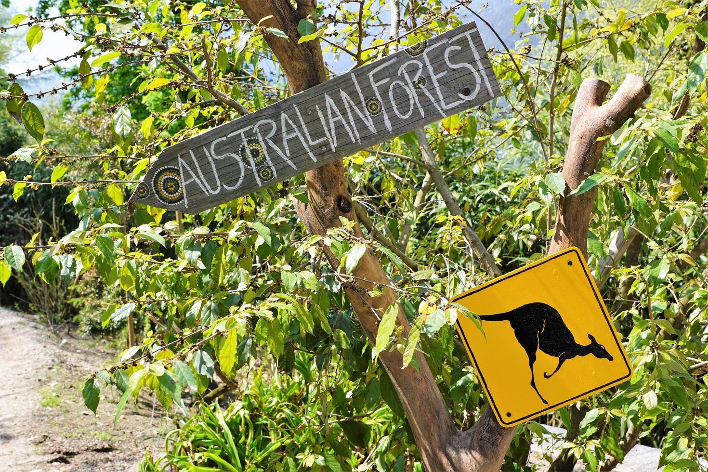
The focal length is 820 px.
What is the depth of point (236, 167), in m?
1.72
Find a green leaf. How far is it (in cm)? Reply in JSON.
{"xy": [641, 212], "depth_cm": 170.3}
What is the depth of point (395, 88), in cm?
164.9
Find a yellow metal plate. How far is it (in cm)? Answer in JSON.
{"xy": [542, 338], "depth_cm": 169.9}
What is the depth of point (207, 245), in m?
1.90
